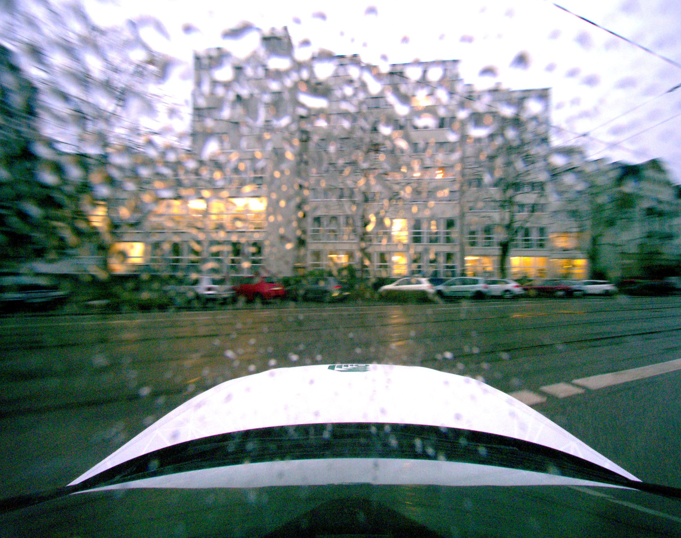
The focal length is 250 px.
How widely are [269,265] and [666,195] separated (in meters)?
62.6

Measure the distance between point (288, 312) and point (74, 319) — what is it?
6.54 meters

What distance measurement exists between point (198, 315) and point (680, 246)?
234 ft

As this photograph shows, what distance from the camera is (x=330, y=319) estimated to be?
27.4 ft

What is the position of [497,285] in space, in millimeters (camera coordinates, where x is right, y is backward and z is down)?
(11187, -18723, 1293)

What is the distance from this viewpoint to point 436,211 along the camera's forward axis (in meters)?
28.2

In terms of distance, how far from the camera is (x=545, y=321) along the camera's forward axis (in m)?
8.44

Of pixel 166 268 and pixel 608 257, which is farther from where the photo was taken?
pixel 608 257

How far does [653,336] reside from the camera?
6.41 metres

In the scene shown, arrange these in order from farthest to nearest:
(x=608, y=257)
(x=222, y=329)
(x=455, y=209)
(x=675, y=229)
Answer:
(x=675, y=229), (x=608, y=257), (x=455, y=209), (x=222, y=329)

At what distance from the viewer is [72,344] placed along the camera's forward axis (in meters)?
5.08

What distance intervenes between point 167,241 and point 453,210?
28.2 meters

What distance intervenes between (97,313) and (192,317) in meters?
4.30

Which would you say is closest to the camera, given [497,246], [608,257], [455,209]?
[455,209]

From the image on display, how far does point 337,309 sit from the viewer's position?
11.0 metres

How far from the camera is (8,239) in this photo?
43.1ft

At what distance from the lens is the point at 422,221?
93.0 ft

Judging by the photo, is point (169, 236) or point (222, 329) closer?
point (222, 329)

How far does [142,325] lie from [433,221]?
29.4 metres

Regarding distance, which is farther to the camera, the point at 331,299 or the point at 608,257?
the point at 608,257

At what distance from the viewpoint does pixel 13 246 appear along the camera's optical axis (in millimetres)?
13311

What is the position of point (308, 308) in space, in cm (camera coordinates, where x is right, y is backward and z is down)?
(-164, -1124, 180)

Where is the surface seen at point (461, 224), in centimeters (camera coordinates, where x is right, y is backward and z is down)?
(1267, -2780, -466)
